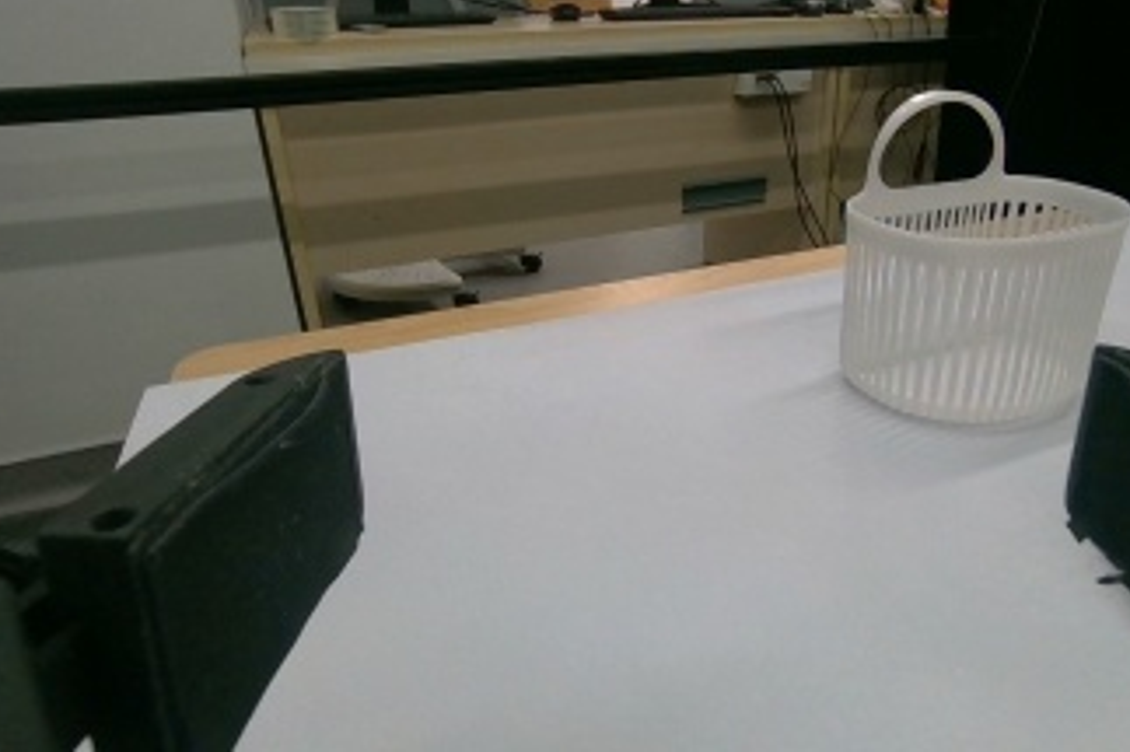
- The gripper's maximum opening is 5.8 cm. Is the basket located at (981, 253) too wide to go between the fingers? Yes or no?
- Yes
- which way does the handle move in the image to get to the basket located at (981, 253), up or down?
- Down
- Which direction must the handle be moved, horizontally, to be centred in the photograph?
- Left
